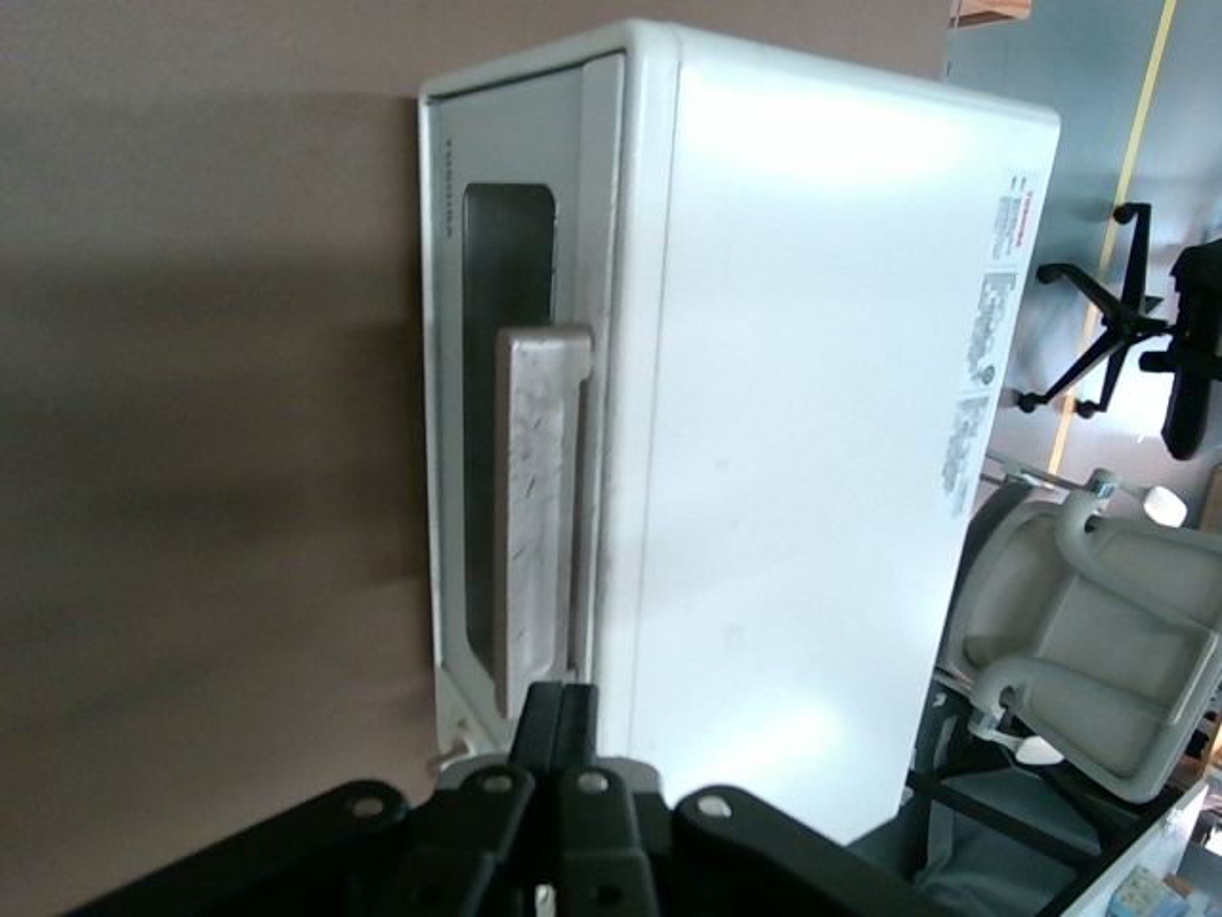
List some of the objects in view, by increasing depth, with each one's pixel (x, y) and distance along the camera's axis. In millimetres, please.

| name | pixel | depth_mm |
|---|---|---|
| white toaster oven | [718, 329] | 228 |
| gray plastic chair | [1102, 635] | 1269 |

